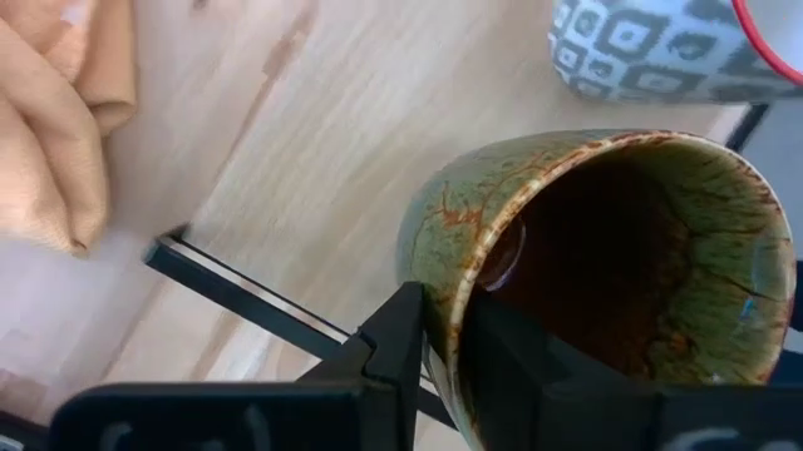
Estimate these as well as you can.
What is the up/down distance the TCP must travel in the tool frame to align with the white mug seen at column 609, row 58 (m)? Roughly is fine.
0.06 m up
How far is it, along the gripper's heading, from the fingertips to the white mug seen at column 609, row 58 (m)? Roughly is fine.
around 0.07 m
Determine the left-right offset of the white mug seen at column 609, row 58 from the fingertips. Answer in m. Roughly is fine.
0.07 m to the right
